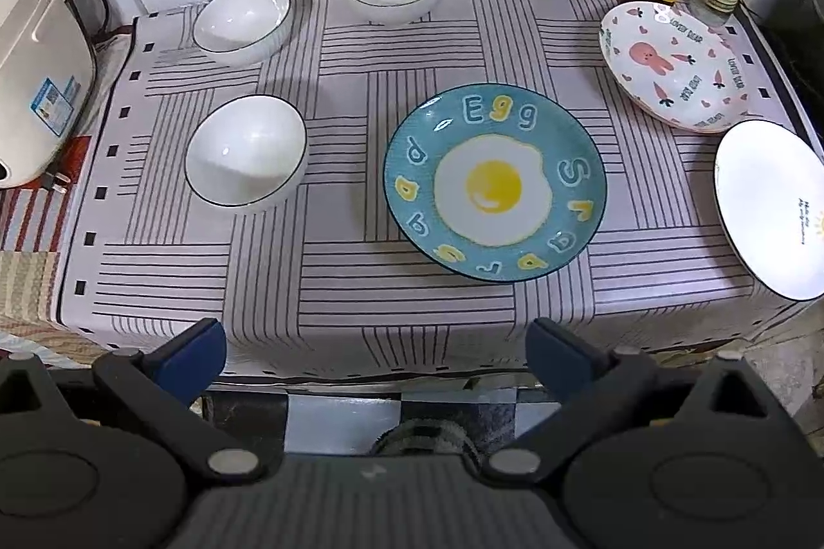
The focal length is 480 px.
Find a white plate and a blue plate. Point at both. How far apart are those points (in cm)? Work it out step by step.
White plate: at (781, 210), depth: about 39.2 cm
Blue plate: at (495, 184), depth: about 43.9 cm
Difference across the image: about 34.6 cm
Depth difference = 43.9 - 39.2 = 4.7 cm
Distance = sqrt(difference across the image^2 + depth difference^2) = sqrt(34.6^2 + 4.7^2) = 34.9 cm
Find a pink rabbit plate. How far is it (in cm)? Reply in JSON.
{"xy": [674, 65], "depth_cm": 46.1}
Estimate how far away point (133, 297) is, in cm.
44.9
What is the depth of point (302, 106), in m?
0.506
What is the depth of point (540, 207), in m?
0.423
